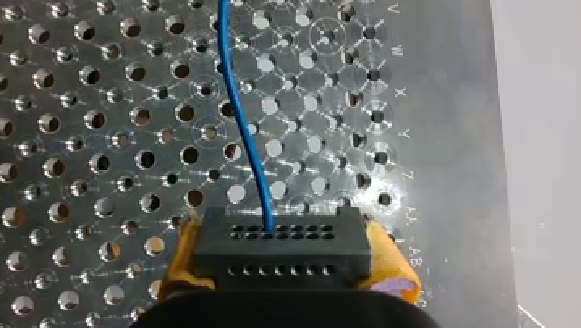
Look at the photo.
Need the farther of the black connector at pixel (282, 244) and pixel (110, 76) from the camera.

pixel (110, 76)

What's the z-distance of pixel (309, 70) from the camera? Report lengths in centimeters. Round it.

23 centimetres

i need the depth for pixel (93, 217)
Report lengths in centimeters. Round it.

22 centimetres

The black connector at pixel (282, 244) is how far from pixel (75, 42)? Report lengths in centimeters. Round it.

16 centimetres

